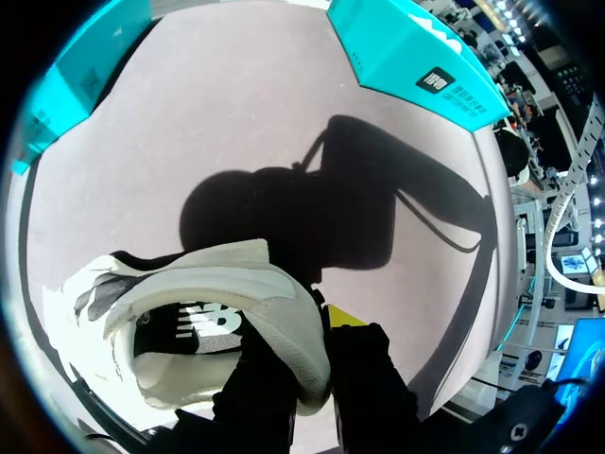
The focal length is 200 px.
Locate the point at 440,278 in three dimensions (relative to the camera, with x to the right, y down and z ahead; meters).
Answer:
(0.183, 0.068, 0.248)

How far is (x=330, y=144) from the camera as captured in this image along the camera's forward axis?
20.4cm

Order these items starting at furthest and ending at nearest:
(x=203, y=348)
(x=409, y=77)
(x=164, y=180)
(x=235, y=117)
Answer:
(x=409, y=77) → (x=235, y=117) → (x=164, y=180) → (x=203, y=348)

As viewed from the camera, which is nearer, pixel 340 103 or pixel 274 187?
pixel 274 187

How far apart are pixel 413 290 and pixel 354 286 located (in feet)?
0.30

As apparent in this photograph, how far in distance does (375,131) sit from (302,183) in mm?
130

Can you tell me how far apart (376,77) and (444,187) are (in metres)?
0.20

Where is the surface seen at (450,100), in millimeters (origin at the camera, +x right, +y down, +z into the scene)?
(244, -239, 239)

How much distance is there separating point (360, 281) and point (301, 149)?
0.492 ft

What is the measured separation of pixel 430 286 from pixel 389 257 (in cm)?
9.1

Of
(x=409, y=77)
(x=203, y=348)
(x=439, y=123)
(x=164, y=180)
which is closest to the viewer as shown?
(x=203, y=348)

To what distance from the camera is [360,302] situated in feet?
0.66

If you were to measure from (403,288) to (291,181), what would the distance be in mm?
180

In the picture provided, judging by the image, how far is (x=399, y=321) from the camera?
217 millimetres

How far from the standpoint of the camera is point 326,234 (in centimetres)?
19.4

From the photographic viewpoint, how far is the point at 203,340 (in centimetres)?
11.9

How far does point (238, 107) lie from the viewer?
0.566 feet

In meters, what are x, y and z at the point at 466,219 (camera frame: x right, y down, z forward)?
(0.274, -0.023, 0.287)

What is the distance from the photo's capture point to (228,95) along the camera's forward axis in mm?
169

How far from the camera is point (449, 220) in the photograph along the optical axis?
26.6cm

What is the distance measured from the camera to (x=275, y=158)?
18.3cm

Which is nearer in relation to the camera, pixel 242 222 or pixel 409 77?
pixel 242 222

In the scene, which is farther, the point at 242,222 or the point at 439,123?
the point at 439,123
